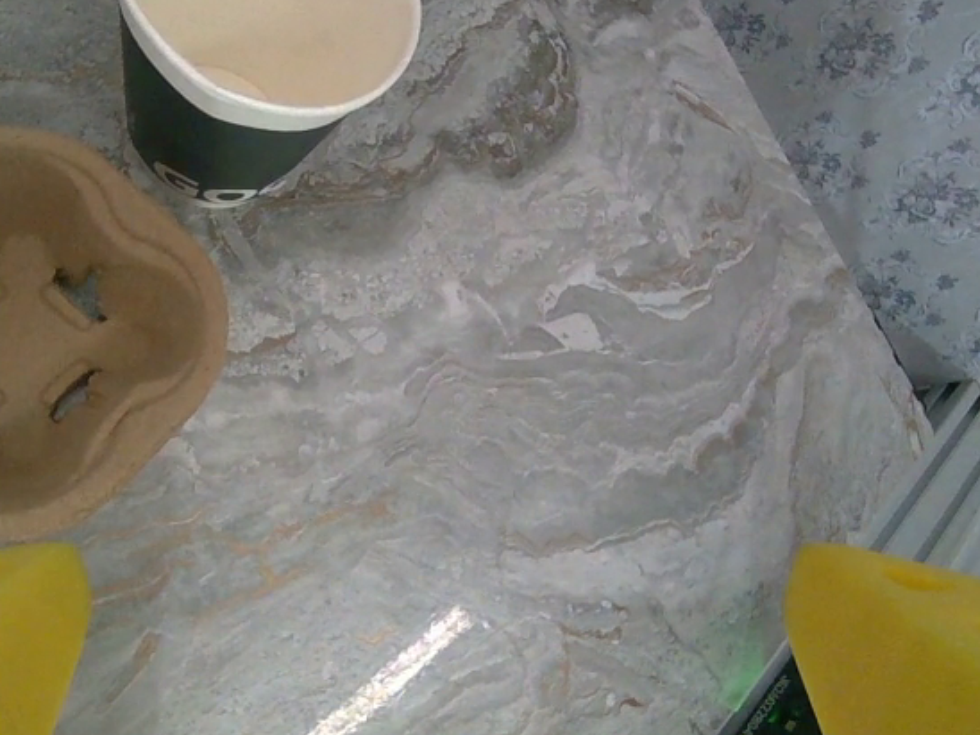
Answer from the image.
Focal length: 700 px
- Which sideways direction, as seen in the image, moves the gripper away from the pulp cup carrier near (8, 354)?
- Right
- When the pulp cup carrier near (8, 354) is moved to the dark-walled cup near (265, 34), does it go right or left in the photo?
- Right
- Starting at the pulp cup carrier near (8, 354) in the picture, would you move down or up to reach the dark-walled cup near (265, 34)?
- Up
